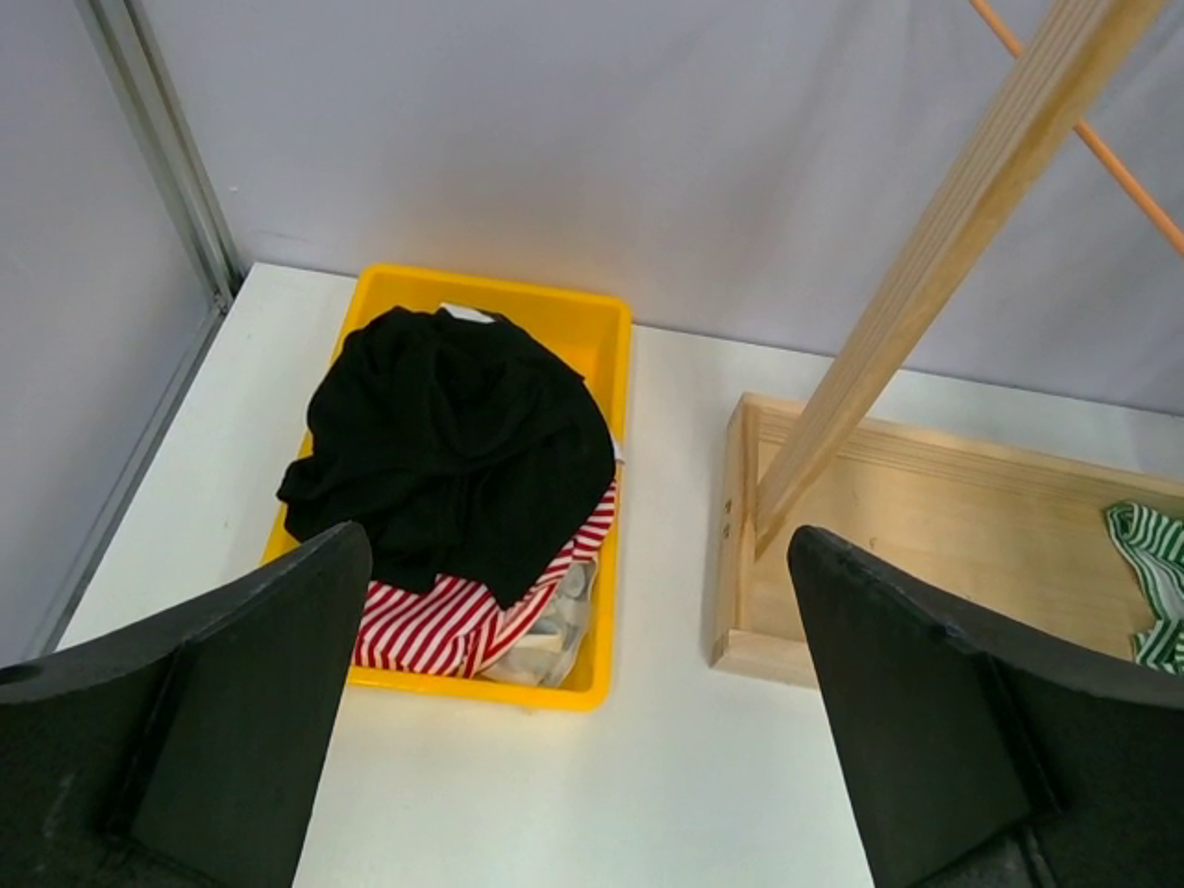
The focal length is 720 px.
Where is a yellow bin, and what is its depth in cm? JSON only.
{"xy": [581, 328], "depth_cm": 68.9}
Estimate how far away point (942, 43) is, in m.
0.479
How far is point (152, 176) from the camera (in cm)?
59.2
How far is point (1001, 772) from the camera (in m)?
0.075
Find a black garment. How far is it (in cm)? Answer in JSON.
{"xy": [463, 443], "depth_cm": 43.0}
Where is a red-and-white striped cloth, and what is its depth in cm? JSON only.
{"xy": [450, 629], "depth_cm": 45.4}
